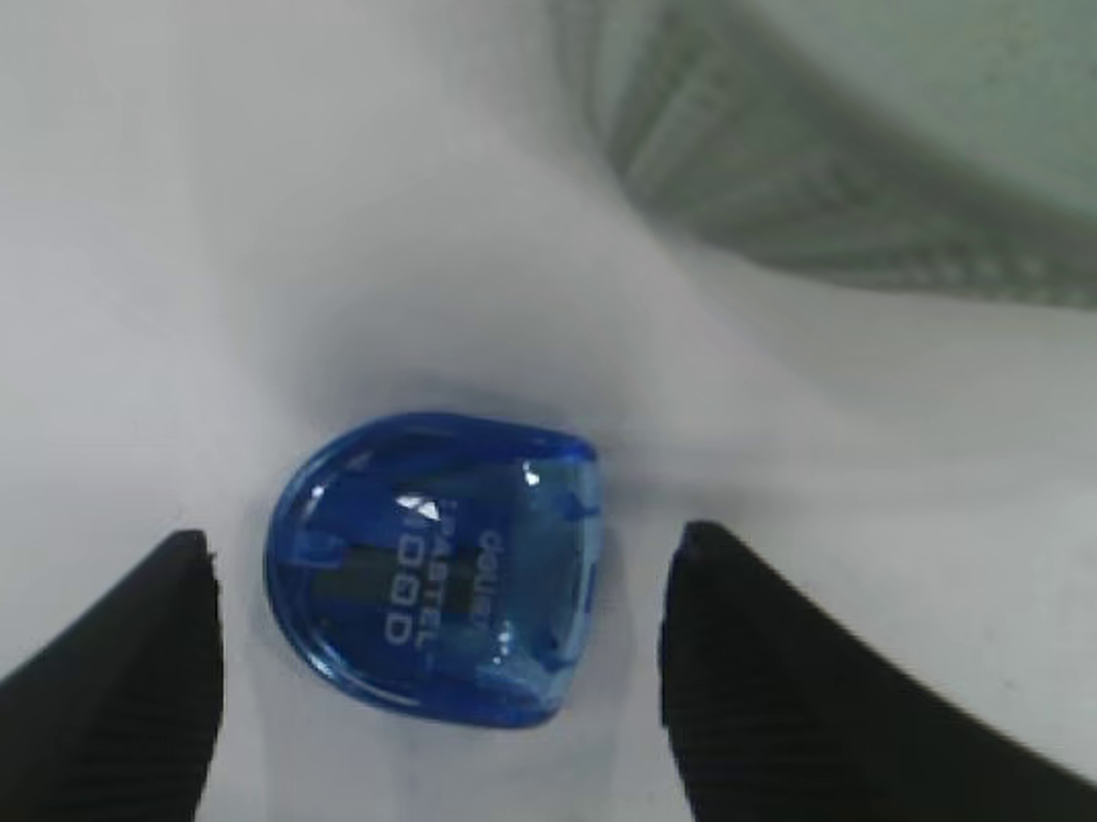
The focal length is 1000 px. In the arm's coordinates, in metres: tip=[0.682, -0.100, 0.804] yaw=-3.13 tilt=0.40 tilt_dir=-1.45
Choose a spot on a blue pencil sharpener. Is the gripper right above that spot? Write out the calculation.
Blue pencil sharpener: pixel (441, 570)
Going straight down, the gripper lands at: (435, 555)
Gap right in the image ≈ 0.001 m
Gap up in the image ≈ -0.001 m
Image right, in the arm's axes = (cos(yaw), sin(yaw)) = (cos(-3.13), sin(-3.13)) = (-1.000, -0.012)
Image up, in the arm's axes = (-sin(yaw), cos(yaw)) = (0.012, -1.000)
Move = gap right × image right + gap up × image up = 0.001 × (-1.000, -0.012) + (-0.001) × (0.012, -1.000) = (-0.001, 0.001) m
Goal = tip + move = (0.682, -0.100) + (-0.001, 0.001) = (0.681, -0.099) m
Distance to move = √((-0.001)² + 0.001²) = 0.001 m
Lined up (within 0.02 m)? 0.001 < 0.02, so yes
